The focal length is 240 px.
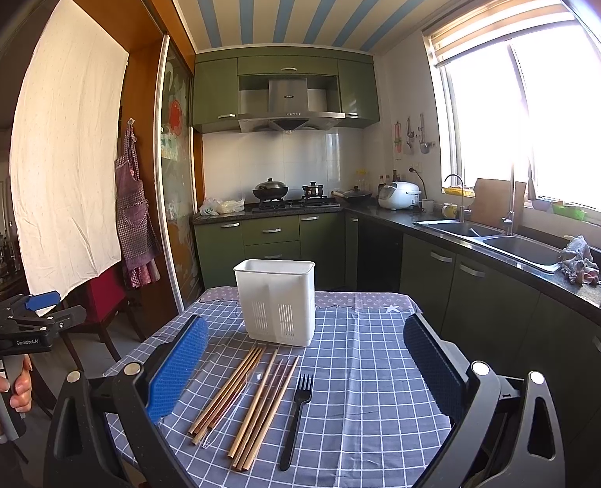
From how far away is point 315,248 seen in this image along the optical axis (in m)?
2.05

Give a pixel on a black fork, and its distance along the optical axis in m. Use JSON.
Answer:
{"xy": [297, 415], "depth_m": 0.276}

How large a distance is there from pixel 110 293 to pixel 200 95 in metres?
1.73

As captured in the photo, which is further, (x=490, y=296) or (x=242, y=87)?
(x=242, y=87)

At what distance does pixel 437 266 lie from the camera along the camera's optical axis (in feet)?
2.97

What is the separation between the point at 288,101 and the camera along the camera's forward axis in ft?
6.36

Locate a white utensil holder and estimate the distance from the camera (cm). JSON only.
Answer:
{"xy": [277, 302], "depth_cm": 41.8}

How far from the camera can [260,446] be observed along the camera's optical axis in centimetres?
22.3

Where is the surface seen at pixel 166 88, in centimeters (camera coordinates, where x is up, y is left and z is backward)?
(107.1, 91.2, -120.0)

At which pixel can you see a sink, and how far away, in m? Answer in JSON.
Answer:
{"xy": [500, 241], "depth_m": 0.799}

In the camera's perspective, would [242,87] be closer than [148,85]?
No

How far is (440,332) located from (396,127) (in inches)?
70.63

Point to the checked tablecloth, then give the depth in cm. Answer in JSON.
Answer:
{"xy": [383, 365], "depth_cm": 36.4}

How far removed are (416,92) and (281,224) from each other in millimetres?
1597

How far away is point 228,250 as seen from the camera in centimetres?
193.2

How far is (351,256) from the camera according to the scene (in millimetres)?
1958

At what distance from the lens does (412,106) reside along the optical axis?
5.303 feet

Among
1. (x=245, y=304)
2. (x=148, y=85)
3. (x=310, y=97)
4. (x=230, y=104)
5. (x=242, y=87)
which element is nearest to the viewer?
(x=245, y=304)

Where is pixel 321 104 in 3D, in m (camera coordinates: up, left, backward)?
(1.470, -0.221, -2.240)

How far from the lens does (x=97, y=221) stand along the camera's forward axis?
920 millimetres

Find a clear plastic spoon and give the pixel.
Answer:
(254, 376)

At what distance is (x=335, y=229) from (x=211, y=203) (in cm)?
112.1
